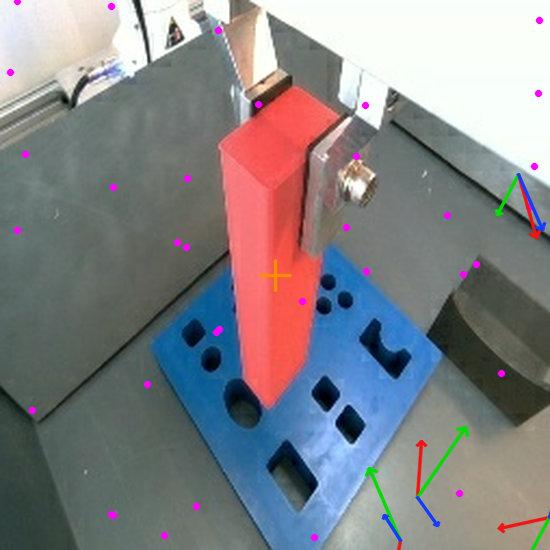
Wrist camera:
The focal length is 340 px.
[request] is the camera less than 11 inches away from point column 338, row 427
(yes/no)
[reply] No
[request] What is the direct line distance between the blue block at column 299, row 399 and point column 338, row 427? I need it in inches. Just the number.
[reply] 2.6
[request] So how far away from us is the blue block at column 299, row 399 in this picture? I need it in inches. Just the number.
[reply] 13.6
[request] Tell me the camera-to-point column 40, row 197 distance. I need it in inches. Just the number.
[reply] 13.3
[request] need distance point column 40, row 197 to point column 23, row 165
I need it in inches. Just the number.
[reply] 1.1
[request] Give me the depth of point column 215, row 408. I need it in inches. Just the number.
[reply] 13.5
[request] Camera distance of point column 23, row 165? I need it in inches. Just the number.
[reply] 12.6
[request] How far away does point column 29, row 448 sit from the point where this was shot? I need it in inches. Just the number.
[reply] 13.9
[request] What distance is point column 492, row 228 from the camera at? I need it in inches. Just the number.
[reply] 20.1
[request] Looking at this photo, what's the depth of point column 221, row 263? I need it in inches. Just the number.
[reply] 19.1
